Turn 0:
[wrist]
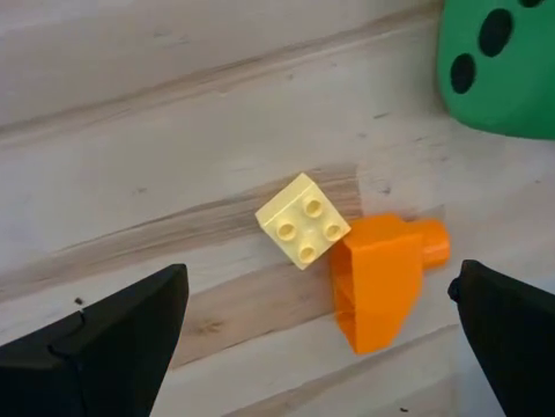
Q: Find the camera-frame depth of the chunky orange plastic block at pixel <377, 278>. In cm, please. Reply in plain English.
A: Depth: 17.6 centimeters.
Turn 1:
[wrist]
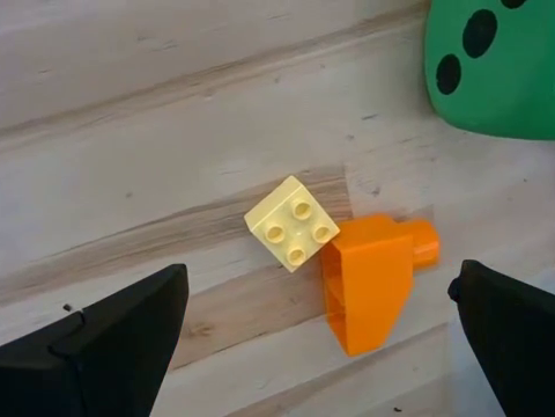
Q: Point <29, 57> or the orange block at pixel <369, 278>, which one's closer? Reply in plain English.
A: Point <29, 57>.
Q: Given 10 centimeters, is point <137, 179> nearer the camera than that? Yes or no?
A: No
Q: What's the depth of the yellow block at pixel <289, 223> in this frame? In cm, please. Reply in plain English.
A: That's 16.9 centimeters.
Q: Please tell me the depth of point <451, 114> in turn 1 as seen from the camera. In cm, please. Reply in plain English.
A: Roughly 16.1 centimeters.
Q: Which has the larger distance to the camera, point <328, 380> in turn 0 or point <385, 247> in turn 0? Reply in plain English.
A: I'd go with point <328, 380> in turn 0.
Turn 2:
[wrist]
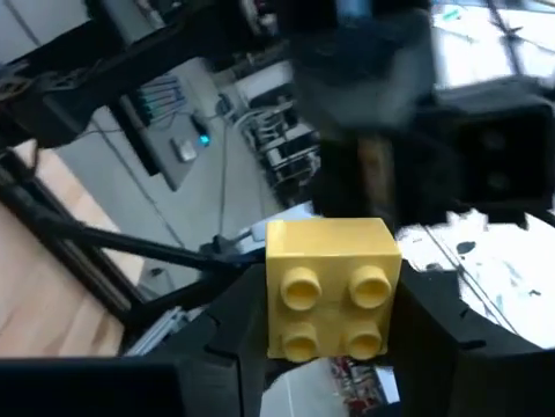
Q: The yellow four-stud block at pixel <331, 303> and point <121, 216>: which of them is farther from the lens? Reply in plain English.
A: The farther one is point <121, 216>.
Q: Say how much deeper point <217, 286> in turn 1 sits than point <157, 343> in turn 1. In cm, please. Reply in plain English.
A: Point <217, 286> in turn 1 sits 10.7 centimeters further back.
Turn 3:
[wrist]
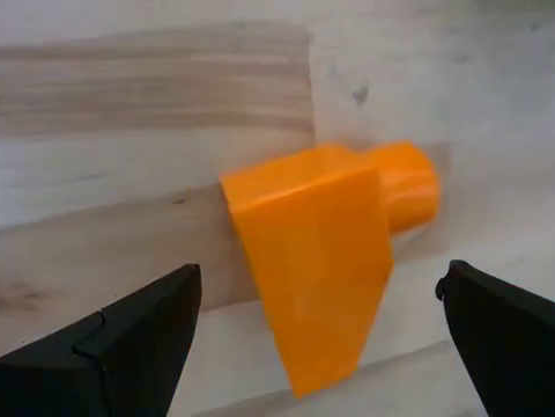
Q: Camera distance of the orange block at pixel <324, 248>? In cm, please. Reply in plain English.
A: Depth: 9.1 centimeters.
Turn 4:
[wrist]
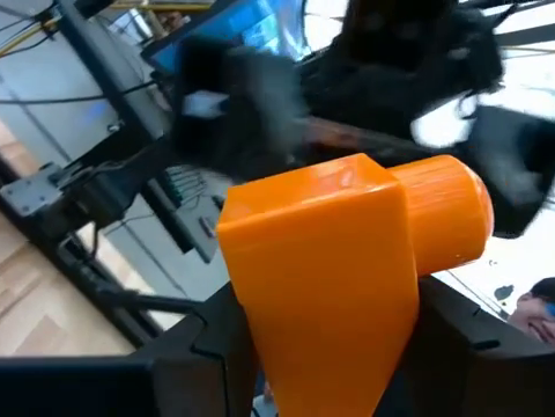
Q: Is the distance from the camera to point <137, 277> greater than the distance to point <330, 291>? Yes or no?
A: Yes
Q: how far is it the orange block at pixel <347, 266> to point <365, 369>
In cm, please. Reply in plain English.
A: It comes to 2.8 centimeters.
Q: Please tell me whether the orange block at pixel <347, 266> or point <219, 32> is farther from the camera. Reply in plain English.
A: That's point <219, 32>.
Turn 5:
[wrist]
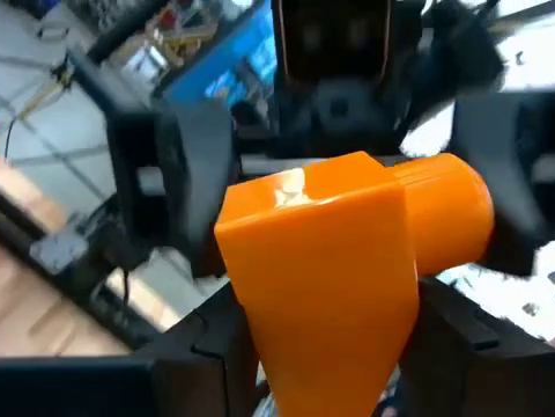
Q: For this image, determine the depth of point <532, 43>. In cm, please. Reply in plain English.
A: About 248.6 centimeters from the camera.
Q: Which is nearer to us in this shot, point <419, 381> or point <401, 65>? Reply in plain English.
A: The closer one is point <419, 381>.
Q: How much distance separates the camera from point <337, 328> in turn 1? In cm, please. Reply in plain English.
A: 20.1 centimeters or so.
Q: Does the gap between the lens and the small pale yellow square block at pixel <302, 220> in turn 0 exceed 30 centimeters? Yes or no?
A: No
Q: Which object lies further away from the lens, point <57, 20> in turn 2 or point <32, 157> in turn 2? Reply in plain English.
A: Point <57, 20> in turn 2 is further.
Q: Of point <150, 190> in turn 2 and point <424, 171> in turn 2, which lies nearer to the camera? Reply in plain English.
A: Point <424, 171> in turn 2 is nearer.
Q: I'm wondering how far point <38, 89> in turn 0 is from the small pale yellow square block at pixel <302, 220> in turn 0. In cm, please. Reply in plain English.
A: Somewhere around 11.9 centimeters.
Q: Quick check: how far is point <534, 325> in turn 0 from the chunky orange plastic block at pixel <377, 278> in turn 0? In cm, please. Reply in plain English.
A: Around 10.3 centimeters.
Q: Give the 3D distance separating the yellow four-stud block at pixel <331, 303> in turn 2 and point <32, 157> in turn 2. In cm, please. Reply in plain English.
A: Estimated: 63.6 centimeters.
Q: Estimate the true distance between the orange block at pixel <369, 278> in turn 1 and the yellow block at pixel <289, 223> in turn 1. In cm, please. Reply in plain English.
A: approx 4.7 centimeters
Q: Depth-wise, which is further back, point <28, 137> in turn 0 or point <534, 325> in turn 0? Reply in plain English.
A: It's point <28, 137> in turn 0.
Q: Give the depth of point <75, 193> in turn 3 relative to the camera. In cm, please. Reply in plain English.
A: Maybe 10.5 centimeters.
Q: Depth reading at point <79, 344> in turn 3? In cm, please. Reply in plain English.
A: Maybe 6.2 centimeters.
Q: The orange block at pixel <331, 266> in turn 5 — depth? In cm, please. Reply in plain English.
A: It's 6.9 centimeters away.
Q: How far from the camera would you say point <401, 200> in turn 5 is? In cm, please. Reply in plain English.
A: 6.5 centimeters or so.
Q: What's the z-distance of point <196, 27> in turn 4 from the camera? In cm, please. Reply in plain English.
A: Around 91.2 centimeters.
